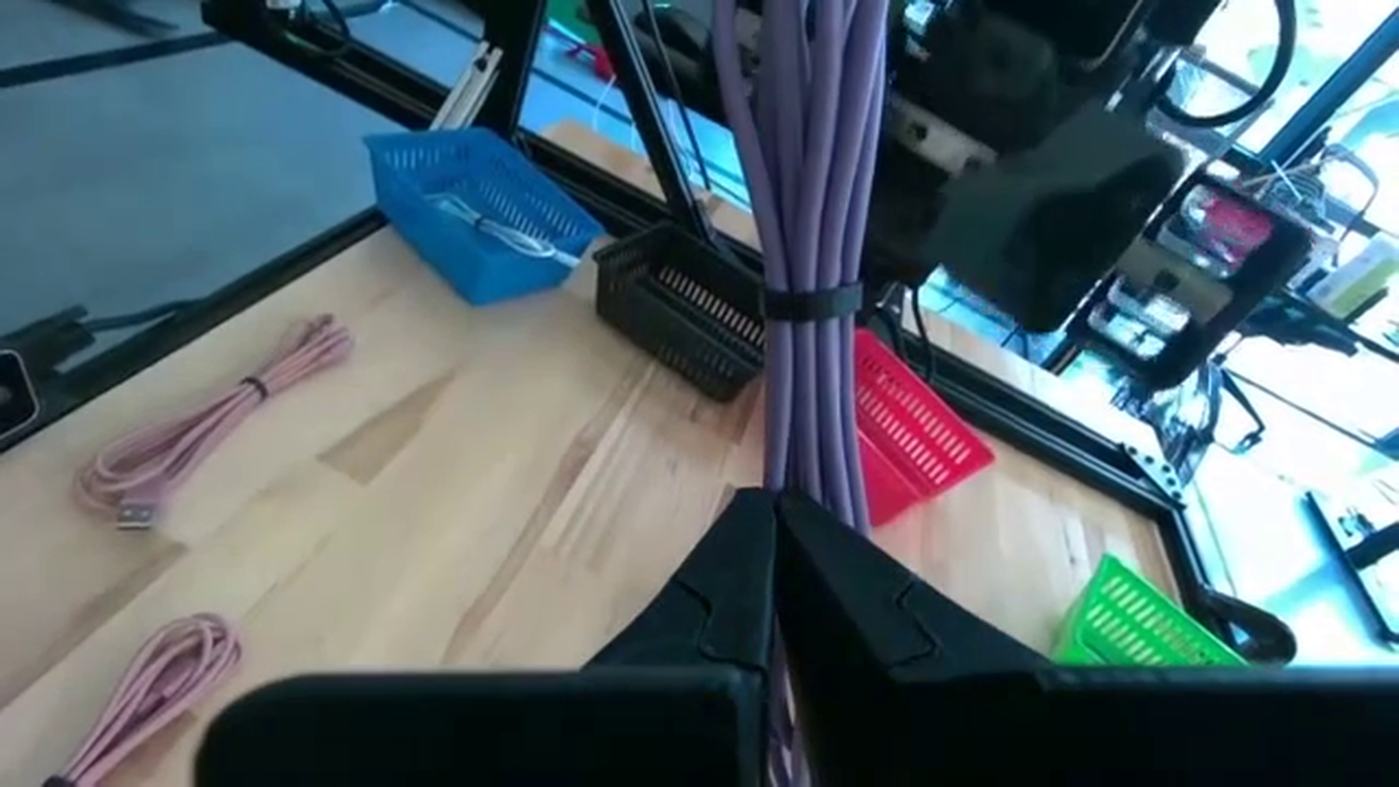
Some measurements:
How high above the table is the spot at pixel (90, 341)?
It's 2.0 cm up.
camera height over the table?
It's 34.6 cm up.
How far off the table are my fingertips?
I'd estimate 26.9 cm.
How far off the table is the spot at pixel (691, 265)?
Its height is 2.9 cm.
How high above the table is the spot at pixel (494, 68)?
Its height is 9.0 cm.
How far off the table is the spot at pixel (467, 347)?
Its height is 0.0 cm.
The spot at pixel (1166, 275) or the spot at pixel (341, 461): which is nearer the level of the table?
The spot at pixel (341, 461) is lower.
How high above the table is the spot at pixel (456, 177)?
Its height is 1.8 cm.
